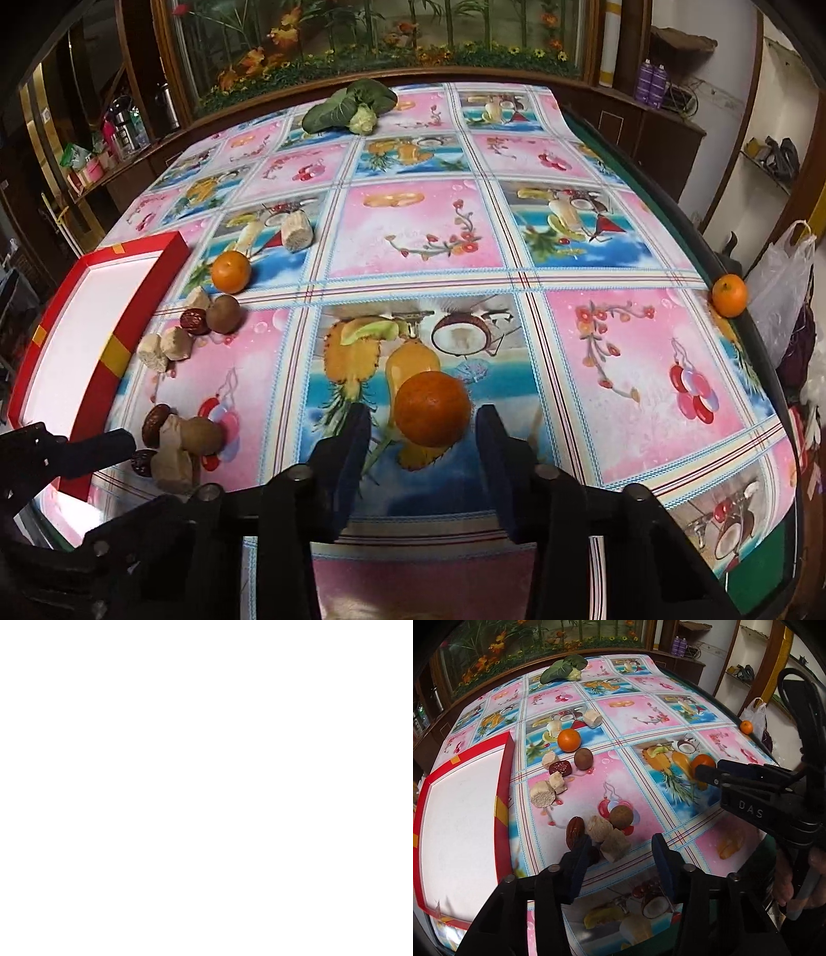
<question>closest to cam between the red tray near (503, 775) and the spot at pixel (645, 722)?
A: the spot at pixel (645, 722) B: the red tray near (503, 775)</question>
<answer>B</answer>
<question>closest to cam between the spot at pixel (548, 765) and the spot at pixel (532, 823)?
A: the spot at pixel (548, 765) B: the spot at pixel (532, 823)</question>
<answer>B</answer>
<question>closest to cam between the spot at pixel (575, 884) and the spot at pixel (526, 778)?
A: the spot at pixel (575, 884) B: the spot at pixel (526, 778)</question>
<answer>A</answer>
<question>closest to cam between the spot at pixel (651, 908) and the spot at pixel (629, 733)?
A: the spot at pixel (629, 733) B: the spot at pixel (651, 908)</question>
<answer>B</answer>
<question>I'm wondering how far the red tray near (503, 775) is from the spot at pixel (548, 765).
A: 2.4 centimeters B: 5.2 centimeters</question>
<answer>B</answer>
